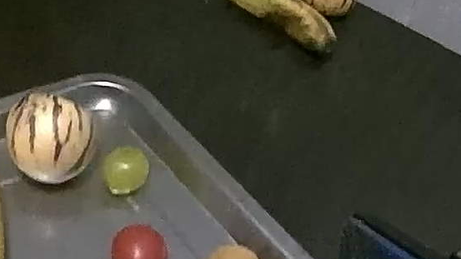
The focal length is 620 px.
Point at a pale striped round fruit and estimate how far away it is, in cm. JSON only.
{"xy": [52, 131], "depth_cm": 32.9}
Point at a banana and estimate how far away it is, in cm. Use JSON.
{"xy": [293, 15], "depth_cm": 48.5}
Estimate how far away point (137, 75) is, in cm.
45.0
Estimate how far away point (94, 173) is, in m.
0.370
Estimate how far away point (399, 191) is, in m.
0.375
